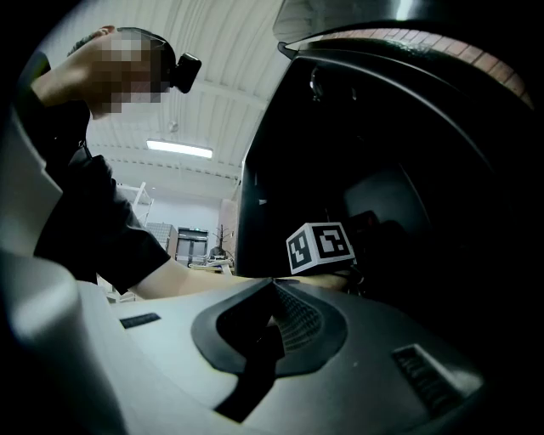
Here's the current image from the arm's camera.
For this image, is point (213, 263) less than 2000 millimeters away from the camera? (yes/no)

Yes.

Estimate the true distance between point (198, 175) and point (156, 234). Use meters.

1.797 meters.

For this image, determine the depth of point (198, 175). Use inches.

108.4 inches.

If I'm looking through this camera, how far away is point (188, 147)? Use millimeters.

1677 millimeters.

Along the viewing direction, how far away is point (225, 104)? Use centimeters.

152.3 centimeters.

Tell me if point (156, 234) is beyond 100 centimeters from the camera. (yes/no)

Yes.

